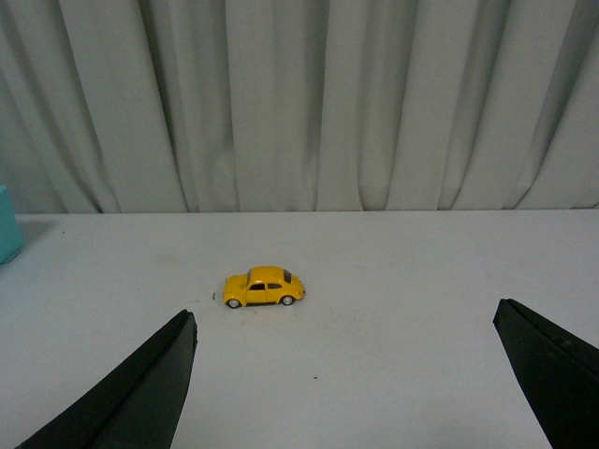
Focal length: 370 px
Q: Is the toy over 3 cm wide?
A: yes
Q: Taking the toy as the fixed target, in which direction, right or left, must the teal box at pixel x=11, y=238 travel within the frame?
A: right
